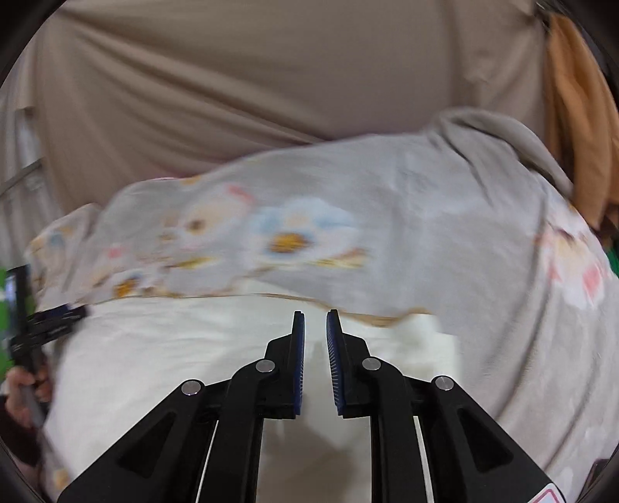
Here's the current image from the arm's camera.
Prompt: Work out whether pixel (369, 396) or pixel (455, 237) is the more distant one.
Response: pixel (455, 237)

Prompt: Tell me if pixel (238, 96) is nearer to the camera than 7 in.
Response: no

Prompt: I need the actual distance from pixel (328, 214) to pixel (318, 111), not the on-screen one. Use inches.
Response: 11.4

Prompt: What is the depth value of pixel (512, 267), in inches?
Response: 8.6

Prompt: what is distance between pixel (455, 237) and pixel (464, 134)
Use inches.
Response: 10.0

Prompt: How much more distant from the viewpoint is pixel (318, 111) than pixel (328, 214), in inches?
Response: 4.3

